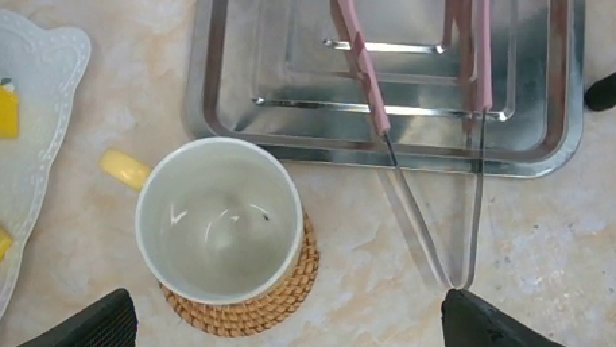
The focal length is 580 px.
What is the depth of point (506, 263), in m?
0.37
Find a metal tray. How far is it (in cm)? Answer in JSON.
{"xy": [272, 93], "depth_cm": 39.9}
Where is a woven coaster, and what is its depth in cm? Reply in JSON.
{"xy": [237, 320], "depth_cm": 37.7}
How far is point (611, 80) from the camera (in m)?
0.36
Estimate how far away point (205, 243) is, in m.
0.38
